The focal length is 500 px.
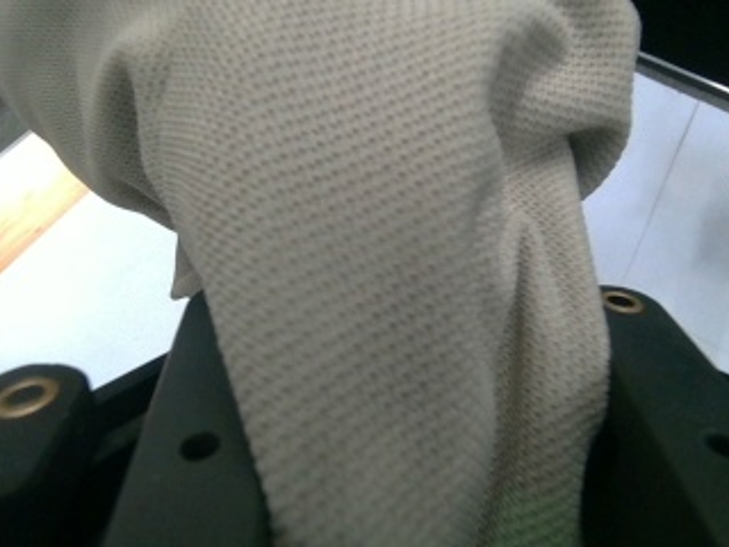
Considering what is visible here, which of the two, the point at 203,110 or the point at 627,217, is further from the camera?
the point at 627,217

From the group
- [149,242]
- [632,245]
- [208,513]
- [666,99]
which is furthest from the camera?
[666,99]

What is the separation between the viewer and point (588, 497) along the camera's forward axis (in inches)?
2.70

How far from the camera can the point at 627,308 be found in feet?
0.26

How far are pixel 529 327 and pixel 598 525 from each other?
0.03 m

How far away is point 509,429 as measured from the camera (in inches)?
2.58

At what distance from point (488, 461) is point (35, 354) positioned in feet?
1.16

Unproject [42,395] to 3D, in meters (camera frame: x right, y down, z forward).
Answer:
(-0.042, 0.016, 0.064)

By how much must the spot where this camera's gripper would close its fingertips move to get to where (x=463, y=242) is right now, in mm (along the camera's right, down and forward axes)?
(7, 1, -48)

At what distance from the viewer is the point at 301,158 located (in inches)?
2.31

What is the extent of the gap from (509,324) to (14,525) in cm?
6.1

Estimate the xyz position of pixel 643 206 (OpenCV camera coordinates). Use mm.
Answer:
(240, -58, 423)

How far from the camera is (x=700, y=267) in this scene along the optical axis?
402 mm

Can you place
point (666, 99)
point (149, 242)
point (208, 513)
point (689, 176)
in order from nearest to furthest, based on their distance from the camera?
1. point (208, 513)
2. point (149, 242)
3. point (689, 176)
4. point (666, 99)

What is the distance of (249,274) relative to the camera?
58 millimetres

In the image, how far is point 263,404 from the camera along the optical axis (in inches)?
2.23

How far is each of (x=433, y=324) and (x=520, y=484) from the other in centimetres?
2.6

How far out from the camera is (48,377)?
66 millimetres

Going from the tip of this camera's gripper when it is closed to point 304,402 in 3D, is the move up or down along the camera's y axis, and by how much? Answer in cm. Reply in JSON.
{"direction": "down", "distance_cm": 1.9}

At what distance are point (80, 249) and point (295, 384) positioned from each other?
367 millimetres

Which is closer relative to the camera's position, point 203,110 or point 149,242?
point 203,110

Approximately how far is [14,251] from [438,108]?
0.41m

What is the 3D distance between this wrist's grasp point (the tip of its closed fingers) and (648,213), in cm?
39.6

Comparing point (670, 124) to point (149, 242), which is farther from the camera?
point (670, 124)

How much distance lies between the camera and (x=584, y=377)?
0.214ft

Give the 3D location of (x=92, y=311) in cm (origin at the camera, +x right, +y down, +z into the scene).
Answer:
(-19.0, 2.6, 34.3)

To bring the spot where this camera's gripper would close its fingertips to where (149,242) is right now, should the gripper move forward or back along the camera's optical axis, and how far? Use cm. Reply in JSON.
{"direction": "forward", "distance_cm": 26.1}
